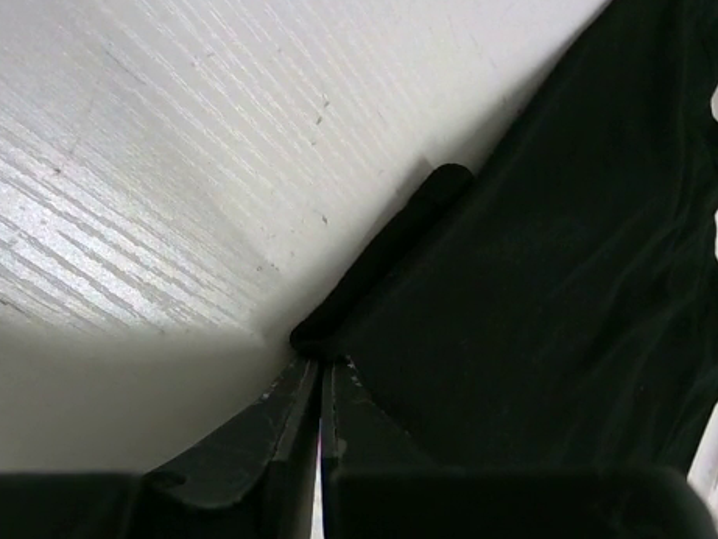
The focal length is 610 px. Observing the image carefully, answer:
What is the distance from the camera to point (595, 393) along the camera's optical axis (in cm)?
29.1

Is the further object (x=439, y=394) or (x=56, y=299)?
(x=439, y=394)

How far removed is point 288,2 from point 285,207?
0.045 meters

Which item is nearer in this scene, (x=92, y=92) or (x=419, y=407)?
(x=92, y=92)

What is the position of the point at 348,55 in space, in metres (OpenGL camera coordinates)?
(-0.003, 0.052, -0.151)

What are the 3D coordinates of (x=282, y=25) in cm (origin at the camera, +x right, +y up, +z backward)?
(-1.7, 5.3, -13.5)

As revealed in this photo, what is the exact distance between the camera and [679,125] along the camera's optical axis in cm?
30.4

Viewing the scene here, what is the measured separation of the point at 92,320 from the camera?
11.0 centimetres

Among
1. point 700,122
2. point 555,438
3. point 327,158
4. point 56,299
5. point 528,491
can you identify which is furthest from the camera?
point 700,122

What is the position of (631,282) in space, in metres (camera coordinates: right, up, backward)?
(0.137, -0.007, -0.308)

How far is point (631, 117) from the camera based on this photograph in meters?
0.277

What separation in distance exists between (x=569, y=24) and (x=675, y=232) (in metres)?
0.158

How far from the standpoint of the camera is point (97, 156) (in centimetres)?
10.8

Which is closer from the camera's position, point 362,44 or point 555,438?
point 362,44

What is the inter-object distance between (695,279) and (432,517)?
0.413 meters

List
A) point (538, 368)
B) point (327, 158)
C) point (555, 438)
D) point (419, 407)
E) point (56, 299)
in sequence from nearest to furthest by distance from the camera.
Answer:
1. point (56, 299)
2. point (327, 158)
3. point (419, 407)
4. point (538, 368)
5. point (555, 438)

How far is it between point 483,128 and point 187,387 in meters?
0.127

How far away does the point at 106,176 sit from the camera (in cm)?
10.9

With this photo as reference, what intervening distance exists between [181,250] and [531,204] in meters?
0.140

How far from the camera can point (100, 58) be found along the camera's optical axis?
0.348 ft

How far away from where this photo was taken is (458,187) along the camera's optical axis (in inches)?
7.40

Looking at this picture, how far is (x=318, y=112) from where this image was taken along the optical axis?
0.479ft
